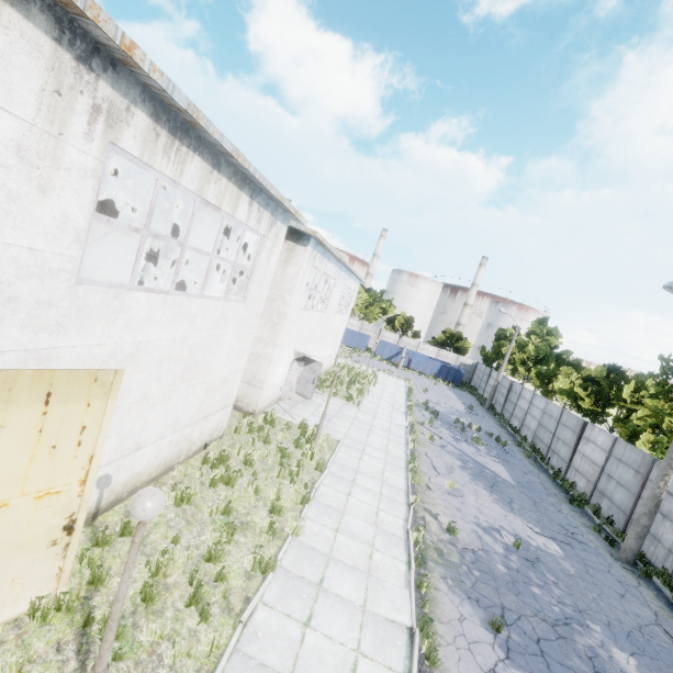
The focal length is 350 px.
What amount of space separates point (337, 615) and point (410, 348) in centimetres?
4837

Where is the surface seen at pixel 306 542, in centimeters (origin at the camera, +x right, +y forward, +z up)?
(-74, 867, -510)

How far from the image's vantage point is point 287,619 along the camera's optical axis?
6522 millimetres

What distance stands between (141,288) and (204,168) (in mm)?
2650

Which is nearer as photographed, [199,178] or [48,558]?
[48,558]

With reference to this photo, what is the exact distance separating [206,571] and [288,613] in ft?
5.85

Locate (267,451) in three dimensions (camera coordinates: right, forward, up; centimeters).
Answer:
(-248, 1249, -410)

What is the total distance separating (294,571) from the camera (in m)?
7.68

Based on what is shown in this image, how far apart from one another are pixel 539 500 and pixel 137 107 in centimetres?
2021

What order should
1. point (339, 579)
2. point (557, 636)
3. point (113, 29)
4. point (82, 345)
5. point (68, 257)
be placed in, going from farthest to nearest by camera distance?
point (557, 636)
point (339, 579)
point (82, 345)
point (68, 257)
point (113, 29)

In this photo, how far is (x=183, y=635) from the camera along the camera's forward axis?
5.66 m

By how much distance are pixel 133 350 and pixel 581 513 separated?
2011 centimetres

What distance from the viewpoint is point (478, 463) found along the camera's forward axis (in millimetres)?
18786

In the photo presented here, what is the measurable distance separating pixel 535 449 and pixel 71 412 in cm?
2794

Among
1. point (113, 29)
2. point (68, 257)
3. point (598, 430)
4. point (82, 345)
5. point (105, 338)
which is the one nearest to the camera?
point (113, 29)

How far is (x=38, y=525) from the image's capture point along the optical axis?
485 cm

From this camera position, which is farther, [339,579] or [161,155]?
[339,579]

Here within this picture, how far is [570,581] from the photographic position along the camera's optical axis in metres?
10.9

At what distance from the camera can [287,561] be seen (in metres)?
7.88

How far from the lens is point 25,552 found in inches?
190

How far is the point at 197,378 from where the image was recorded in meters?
9.30

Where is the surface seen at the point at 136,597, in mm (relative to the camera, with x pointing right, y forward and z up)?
(-3438, 5989, -4486)

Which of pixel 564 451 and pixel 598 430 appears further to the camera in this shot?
pixel 564 451
